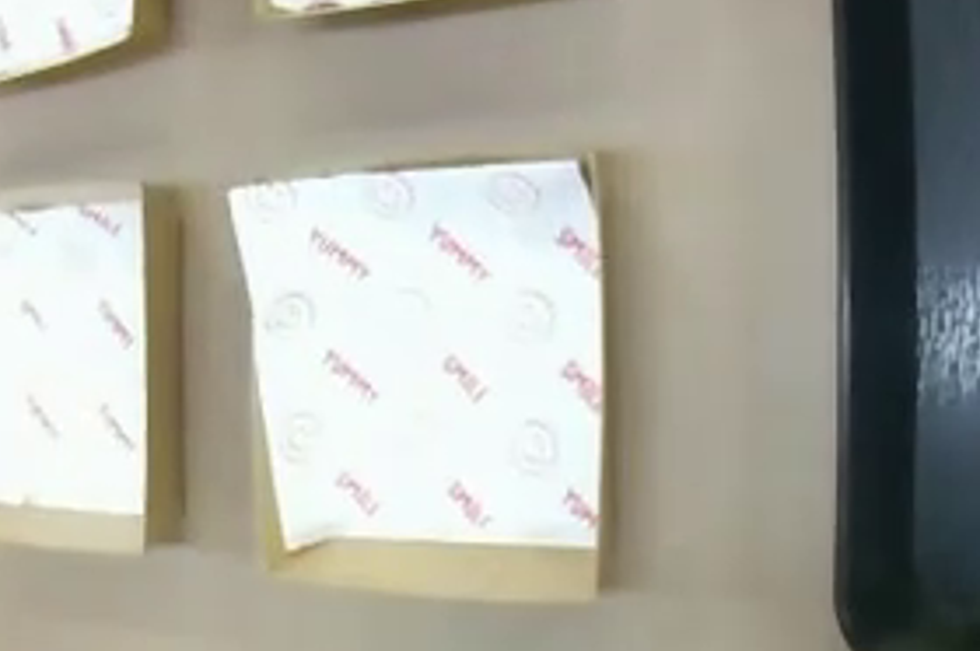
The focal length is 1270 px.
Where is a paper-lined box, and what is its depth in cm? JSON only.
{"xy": [57, 281], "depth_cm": 50.5}
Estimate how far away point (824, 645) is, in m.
0.388
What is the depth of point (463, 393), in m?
0.437
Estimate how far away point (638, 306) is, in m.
0.407
